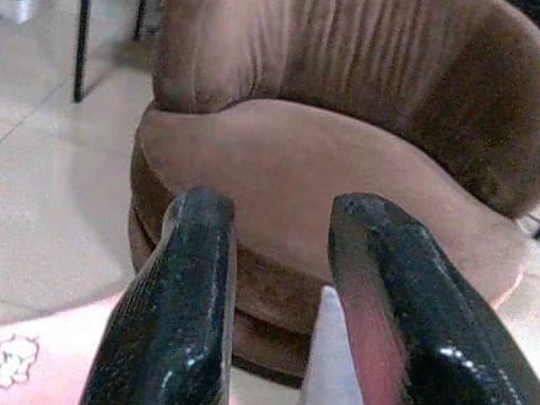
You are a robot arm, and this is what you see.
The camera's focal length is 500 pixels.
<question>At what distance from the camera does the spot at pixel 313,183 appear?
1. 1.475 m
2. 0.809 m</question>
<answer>2</answer>
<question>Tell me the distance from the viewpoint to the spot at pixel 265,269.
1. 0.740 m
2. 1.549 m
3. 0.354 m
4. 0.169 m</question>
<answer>1</answer>
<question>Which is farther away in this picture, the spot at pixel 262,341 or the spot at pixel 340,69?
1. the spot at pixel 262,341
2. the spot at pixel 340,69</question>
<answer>2</answer>
